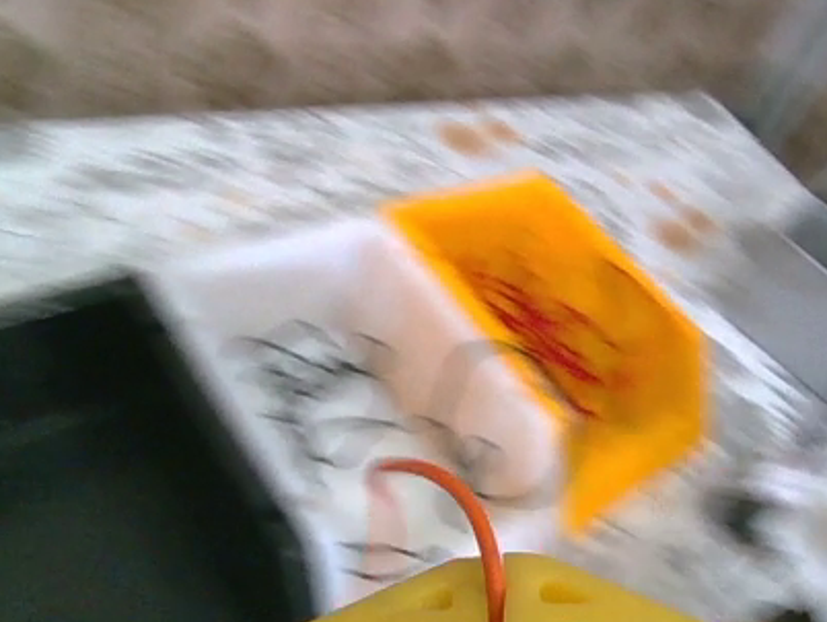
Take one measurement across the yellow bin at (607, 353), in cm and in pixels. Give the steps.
Actual span ≈ 17.8 cm
Edges: (489, 182), (657, 470)
Span in the image = √((657 − 489)² + (470 − 182)²) = 333 px
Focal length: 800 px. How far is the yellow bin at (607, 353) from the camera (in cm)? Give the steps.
Depth = focal length × actual span / span in the image = 800 × 17.8 / 333 = 42.8 cm
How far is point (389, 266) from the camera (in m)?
0.392
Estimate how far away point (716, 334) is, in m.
0.562
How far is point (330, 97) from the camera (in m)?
0.589
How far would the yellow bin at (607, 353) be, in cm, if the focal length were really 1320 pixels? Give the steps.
Depth = focal length × actual span / span in the image = 1320 × 17.8 / 333 = 70.6 cm
